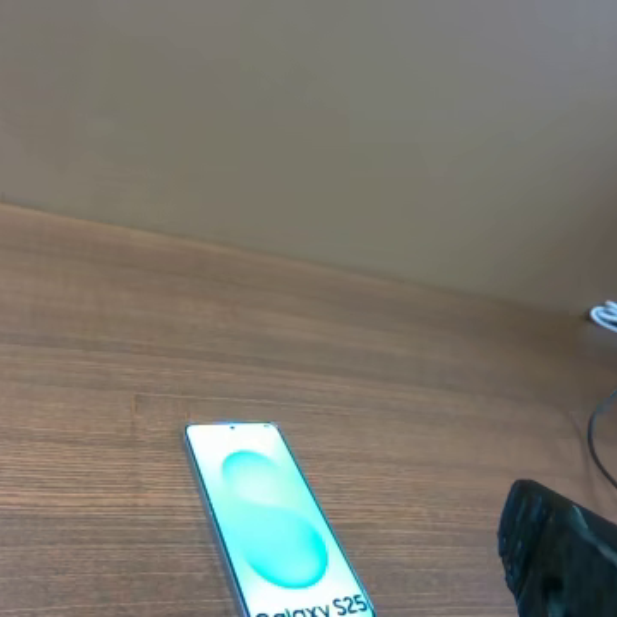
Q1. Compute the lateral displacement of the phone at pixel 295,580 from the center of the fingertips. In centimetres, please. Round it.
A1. 3 centimetres to the right

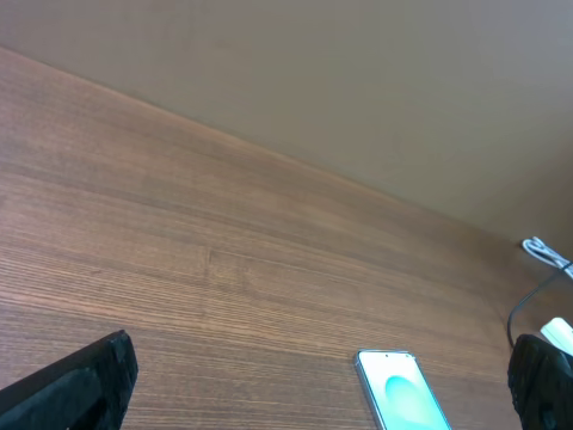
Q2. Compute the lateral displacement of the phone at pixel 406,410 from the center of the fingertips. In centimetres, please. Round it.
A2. 7 centimetres to the right

